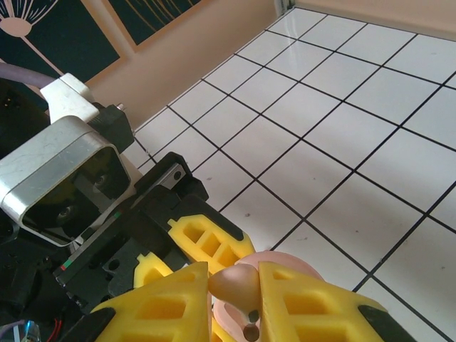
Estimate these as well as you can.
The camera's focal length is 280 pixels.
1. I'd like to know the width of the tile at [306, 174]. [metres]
0.093 m.
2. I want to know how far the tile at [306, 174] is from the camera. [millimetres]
412 mm.
